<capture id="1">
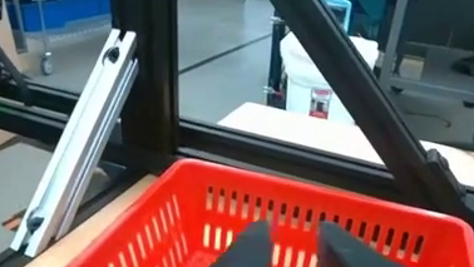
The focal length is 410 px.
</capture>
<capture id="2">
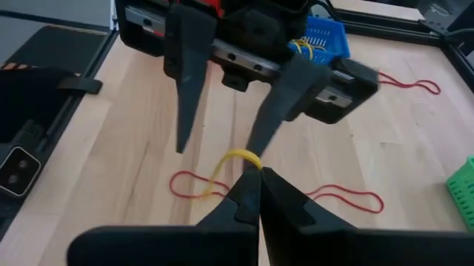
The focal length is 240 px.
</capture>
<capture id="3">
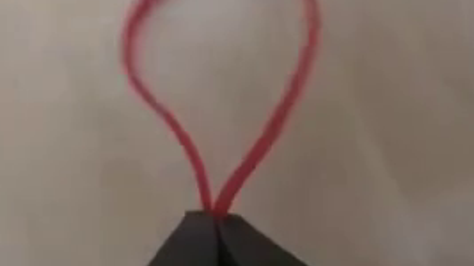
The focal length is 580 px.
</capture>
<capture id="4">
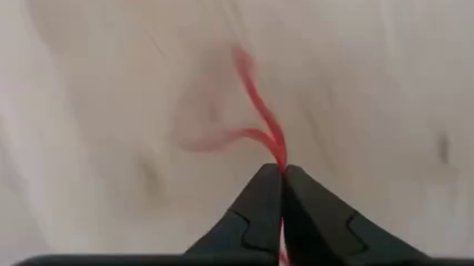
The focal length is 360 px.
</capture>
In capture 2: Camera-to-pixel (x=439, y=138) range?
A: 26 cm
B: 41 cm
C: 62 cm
B
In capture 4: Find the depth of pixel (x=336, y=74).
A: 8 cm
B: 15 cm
B
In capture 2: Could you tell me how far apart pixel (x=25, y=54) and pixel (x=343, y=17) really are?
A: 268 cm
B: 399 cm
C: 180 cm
C
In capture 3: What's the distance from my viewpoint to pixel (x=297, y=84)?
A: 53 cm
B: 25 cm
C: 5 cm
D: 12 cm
D
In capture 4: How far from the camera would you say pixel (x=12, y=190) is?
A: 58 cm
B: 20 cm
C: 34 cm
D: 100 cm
B
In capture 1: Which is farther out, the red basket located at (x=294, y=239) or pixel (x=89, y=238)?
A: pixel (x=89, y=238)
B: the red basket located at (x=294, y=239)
A
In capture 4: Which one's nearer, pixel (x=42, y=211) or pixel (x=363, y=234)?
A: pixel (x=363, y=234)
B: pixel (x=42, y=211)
A
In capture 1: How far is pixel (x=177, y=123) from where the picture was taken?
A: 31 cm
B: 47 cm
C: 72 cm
A
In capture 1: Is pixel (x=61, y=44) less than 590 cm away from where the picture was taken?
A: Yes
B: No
A
